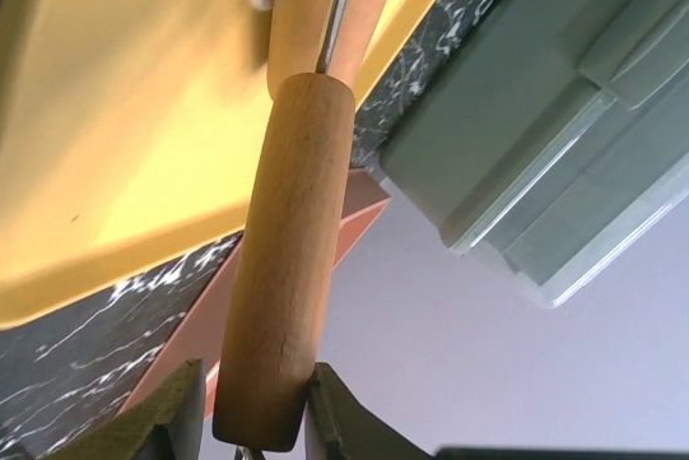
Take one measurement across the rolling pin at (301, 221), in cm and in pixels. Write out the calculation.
Actual span: about 2.3 cm
Edges: (249, 211), (337, 228)
Apparent span = sqrt((337 - 249)^2 + (228 - 211)^2) = 90 px
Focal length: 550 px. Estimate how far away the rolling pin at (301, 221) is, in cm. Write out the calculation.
Distance = focal length * actual span / apparent span = 550 * 2.3 / 90 = 14.1 cm
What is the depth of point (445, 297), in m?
0.719
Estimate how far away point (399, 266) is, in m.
0.729
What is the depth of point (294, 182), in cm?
13.6
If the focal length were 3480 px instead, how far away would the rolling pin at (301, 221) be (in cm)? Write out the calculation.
Distance = focal length * actual span / apparent span = 3480 * 2.3 / 90 = 88.9 cm
